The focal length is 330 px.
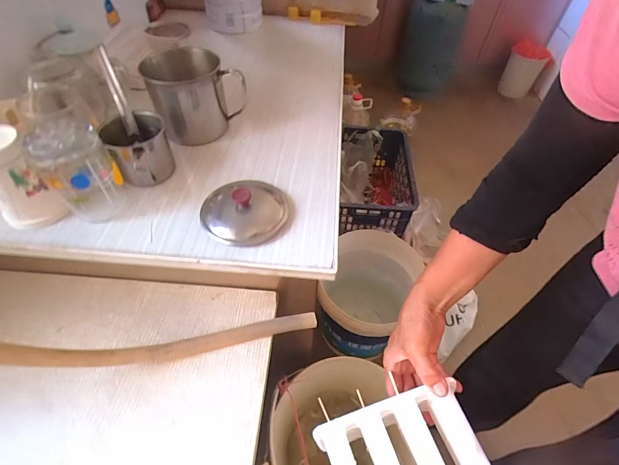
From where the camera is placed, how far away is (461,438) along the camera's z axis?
1.097 feet

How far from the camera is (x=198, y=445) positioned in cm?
39.5

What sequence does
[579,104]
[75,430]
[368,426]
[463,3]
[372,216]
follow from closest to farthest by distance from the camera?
[579,104], [368,426], [75,430], [372,216], [463,3]

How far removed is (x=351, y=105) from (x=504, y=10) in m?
1.402

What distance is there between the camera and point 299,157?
47.0cm

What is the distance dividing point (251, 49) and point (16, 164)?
0.600m

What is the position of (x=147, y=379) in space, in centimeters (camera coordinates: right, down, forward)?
(-21.3, 19.3, 43.2)

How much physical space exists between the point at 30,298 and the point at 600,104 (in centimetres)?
72.1

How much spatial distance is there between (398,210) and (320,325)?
481 millimetres

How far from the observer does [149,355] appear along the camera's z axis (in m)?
0.427

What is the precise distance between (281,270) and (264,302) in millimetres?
171

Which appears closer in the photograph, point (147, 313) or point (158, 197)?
point (158, 197)

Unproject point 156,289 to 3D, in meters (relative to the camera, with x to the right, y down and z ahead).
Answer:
(-0.241, 0.090, 0.514)

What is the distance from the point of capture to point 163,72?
45.4cm

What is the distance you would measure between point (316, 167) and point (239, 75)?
16.1 cm

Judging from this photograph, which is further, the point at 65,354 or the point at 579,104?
the point at 65,354

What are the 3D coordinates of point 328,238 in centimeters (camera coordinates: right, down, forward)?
(2.1, 0.7, 37.7)

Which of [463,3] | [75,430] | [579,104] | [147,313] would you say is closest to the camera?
[579,104]

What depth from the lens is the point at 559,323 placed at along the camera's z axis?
1.876 ft

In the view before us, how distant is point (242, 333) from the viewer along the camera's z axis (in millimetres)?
459

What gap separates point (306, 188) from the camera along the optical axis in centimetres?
42.8

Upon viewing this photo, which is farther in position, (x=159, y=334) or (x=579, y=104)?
(x=159, y=334)

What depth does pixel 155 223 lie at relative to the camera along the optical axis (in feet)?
1.275
